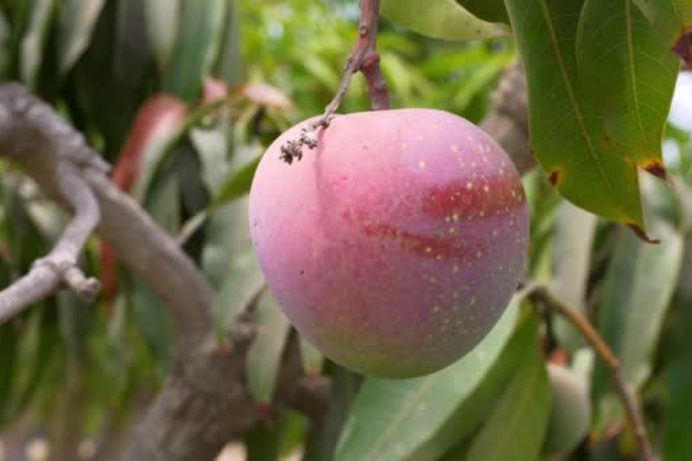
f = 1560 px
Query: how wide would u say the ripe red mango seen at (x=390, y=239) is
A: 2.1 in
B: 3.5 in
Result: B
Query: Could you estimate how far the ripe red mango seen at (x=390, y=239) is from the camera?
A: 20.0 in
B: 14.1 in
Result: A
